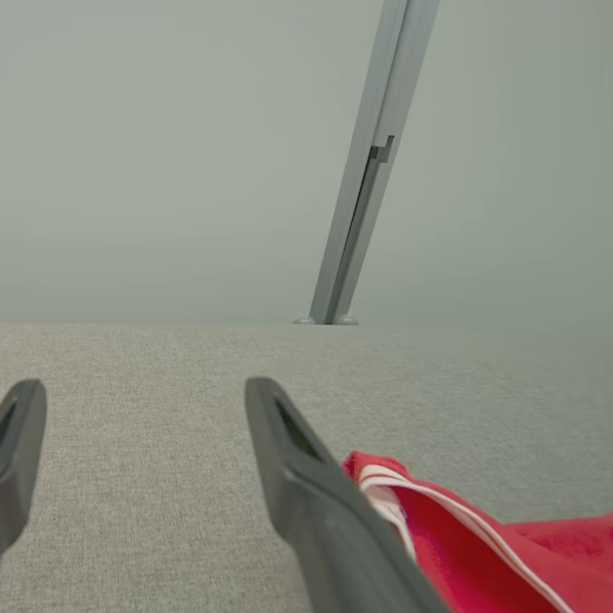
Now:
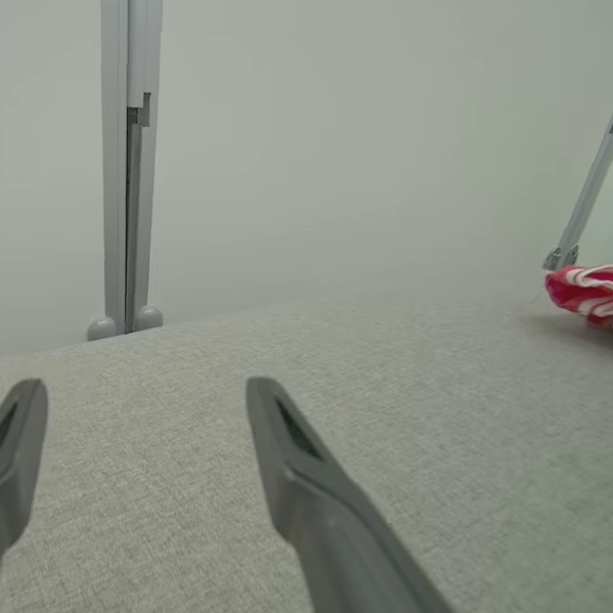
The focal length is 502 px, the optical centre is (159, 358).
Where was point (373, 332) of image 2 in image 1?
[556, 359]
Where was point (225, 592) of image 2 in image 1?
[408, 461]
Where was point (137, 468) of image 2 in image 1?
[355, 394]
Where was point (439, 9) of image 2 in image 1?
out of view
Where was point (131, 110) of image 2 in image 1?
[374, 147]
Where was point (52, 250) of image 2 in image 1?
[281, 252]
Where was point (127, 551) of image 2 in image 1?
[348, 429]
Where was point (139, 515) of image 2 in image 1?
[356, 415]
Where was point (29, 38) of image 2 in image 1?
[306, 87]
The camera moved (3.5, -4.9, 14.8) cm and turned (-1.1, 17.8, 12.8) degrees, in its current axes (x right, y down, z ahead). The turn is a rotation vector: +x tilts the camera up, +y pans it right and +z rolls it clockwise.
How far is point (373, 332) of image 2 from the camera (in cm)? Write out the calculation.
Match in image 1: (556, 359)
Lens distortion: too large to triangulate
Estimated depth ≈ 36.1 cm
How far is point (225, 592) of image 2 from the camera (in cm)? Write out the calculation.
Match in image 1: (408, 461)
Lens distortion: small
With the camera's turn undone = (408, 461) rotated by (1.1, -17.8, -12.8) degrees = (249, 406)
Shift in y = 406 - 592 = -186 px
Pixels from centre = 406 - 358 = 48 px
Depth = (focal length * move down - pixels from centre * move ahead) / shift = (502 * (-4.9) - 48 * 14.8) / (-186) = (-2459.8 - 710.4) / (-186) = -3170.2 / (-186) = 17.0 cm
